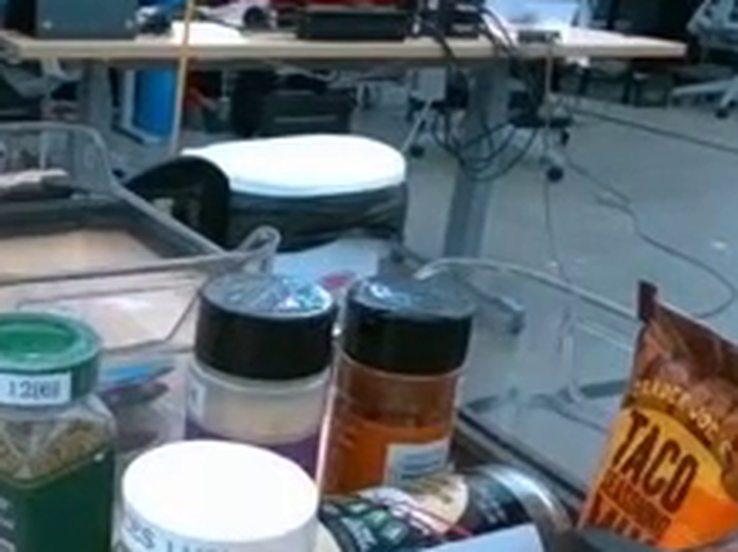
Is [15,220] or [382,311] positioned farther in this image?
[15,220]

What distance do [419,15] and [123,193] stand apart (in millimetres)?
2199

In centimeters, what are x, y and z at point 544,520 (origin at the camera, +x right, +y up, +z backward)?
(5.4, -7.9, -36.4)

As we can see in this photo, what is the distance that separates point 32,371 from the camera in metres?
0.292

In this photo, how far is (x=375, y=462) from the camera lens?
15.19 inches

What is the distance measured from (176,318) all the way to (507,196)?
4.119 meters

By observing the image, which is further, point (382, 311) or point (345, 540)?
point (382, 311)

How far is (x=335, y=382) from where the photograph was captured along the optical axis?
0.390 metres

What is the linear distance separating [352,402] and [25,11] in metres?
2.132

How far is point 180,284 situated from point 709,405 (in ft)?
0.586

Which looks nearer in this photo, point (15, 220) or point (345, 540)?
point (345, 540)

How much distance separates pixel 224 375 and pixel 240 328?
0.017m

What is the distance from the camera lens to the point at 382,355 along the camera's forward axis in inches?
15.03

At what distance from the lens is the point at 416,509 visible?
34.8cm

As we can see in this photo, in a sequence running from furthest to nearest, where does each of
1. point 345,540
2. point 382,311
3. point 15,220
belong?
point 15,220
point 382,311
point 345,540

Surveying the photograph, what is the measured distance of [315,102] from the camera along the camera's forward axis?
4.772m

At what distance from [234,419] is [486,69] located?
2821 mm

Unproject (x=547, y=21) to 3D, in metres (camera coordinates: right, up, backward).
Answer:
(0.444, 0.669, -3.187)

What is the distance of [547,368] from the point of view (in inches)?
108.40

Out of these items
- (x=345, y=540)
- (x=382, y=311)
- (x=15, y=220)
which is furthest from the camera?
(x=15, y=220)

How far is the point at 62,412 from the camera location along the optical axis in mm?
299

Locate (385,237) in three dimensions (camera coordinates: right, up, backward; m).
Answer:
(0.021, 0.072, -2.217)

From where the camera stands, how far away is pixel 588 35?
310.1 centimetres
